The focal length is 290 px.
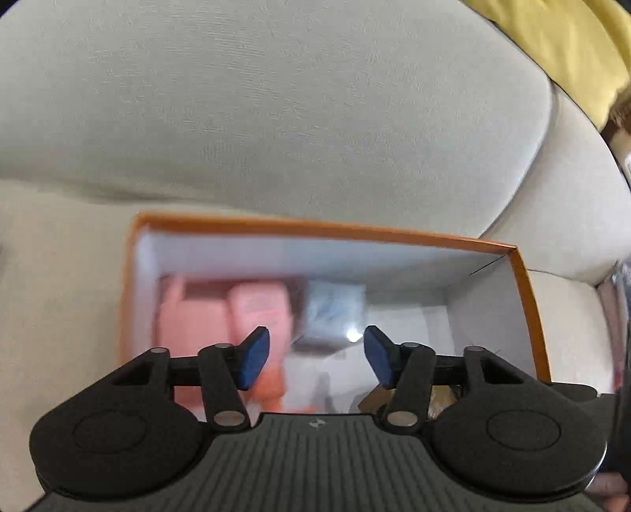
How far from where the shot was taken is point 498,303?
9.32 inches

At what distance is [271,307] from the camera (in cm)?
20.6

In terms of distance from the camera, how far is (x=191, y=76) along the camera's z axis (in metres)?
0.193

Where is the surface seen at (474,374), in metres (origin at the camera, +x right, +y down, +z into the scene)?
(0.046, 0.032, 0.074)

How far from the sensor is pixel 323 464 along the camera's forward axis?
48 millimetres

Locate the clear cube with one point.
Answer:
(333, 315)

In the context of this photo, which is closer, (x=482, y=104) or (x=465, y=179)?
(x=482, y=104)

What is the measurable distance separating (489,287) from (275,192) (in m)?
0.232

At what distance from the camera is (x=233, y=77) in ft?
0.664

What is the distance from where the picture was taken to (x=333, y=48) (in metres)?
0.194

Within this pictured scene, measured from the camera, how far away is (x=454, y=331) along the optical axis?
29.9 centimetres

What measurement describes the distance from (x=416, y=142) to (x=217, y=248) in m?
0.217

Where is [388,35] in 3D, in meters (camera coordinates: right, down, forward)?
(0.059, -0.188, 0.187)

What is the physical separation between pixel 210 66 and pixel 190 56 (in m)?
0.019

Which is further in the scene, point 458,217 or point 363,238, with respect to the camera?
point 458,217

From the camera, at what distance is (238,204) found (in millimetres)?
305

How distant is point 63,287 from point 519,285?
14.94 inches

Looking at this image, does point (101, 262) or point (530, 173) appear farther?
point (530, 173)
